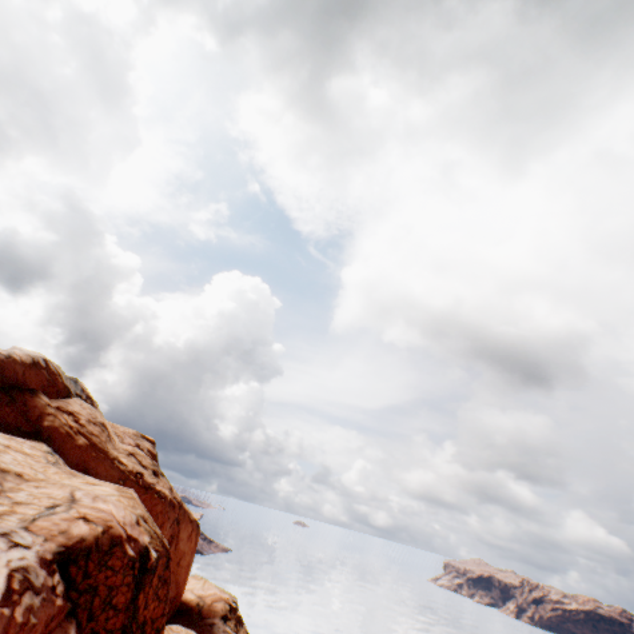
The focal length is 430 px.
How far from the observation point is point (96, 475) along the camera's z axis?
2815cm

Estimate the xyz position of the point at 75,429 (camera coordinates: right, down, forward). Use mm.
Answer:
(-17030, 7872, 28476)

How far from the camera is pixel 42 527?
604 inches

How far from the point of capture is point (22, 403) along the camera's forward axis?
83.8ft

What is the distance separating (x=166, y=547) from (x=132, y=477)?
12311 millimetres

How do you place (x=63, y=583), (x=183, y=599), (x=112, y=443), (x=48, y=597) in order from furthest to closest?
1. (x=183, y=599)
2. (x=112, y=443)
3. (x=63, y=583)
4. (x=48, y=597)

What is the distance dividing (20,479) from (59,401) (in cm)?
1314

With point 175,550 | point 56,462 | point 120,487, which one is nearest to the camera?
point 120,487

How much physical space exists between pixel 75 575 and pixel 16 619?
143 inches

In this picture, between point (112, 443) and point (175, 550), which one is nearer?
point (112, 443)

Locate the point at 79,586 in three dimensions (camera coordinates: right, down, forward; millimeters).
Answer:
(-8491, 9548, 14609)

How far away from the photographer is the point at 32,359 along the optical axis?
2853 cm

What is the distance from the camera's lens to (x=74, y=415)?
2920 centimetres

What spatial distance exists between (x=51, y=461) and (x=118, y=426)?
2231 cm

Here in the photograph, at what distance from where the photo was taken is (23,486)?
696 inches

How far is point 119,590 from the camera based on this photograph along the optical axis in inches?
620

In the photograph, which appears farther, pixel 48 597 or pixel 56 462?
pixel 56 462

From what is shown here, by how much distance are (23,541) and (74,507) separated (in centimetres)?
306

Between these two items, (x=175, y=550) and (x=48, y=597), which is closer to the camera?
(x=48, y=597)

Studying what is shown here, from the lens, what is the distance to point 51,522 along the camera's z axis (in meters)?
15.8

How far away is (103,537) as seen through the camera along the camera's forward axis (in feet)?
53.9

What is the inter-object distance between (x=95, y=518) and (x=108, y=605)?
3290mm

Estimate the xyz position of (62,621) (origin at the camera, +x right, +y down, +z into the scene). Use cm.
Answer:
(-836, 989, 1339)
